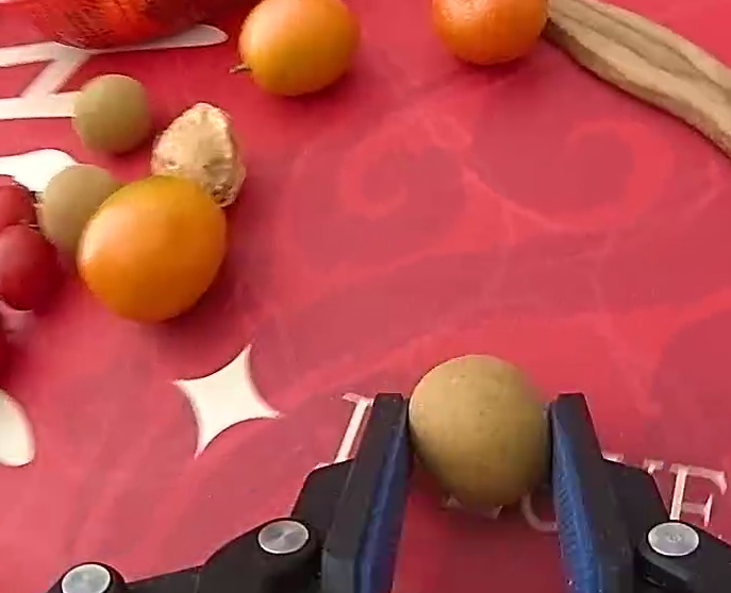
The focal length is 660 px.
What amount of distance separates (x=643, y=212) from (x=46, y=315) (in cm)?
16.3

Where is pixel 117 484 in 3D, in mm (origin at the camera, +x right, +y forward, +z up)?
(-58, 140, -43)

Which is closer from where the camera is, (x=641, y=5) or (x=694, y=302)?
(x=694, y=302)

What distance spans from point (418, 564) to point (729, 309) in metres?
0.087

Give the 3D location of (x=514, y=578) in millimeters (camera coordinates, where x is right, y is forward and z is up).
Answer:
(26, 112, -53)

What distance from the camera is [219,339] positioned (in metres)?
0.155

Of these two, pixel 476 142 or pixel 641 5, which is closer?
pixel 476 142

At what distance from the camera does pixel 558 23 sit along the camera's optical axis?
18.4 cm

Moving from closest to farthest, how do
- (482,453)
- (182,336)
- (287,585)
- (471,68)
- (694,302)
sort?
(287,585) < (482,453) < (694,302) < (182,336) < (471,68)

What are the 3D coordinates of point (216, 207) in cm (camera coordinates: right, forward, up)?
(-3.5, 15.1, 2.0)

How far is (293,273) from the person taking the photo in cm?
16.1

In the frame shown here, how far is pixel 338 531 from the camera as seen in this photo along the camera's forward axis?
0.280 ft

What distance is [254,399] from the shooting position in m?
0.144

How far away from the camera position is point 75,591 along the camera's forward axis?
2.82 inches

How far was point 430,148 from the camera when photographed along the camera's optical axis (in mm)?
175

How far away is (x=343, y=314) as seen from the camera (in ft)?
0.499

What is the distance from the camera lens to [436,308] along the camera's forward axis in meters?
0.147

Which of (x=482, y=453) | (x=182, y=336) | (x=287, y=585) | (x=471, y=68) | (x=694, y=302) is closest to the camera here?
(x=287, y=585)

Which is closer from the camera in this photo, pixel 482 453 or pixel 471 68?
pixel 482 453

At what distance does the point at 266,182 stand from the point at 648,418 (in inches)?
4.61

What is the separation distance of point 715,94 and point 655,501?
124mm

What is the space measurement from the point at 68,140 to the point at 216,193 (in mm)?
91
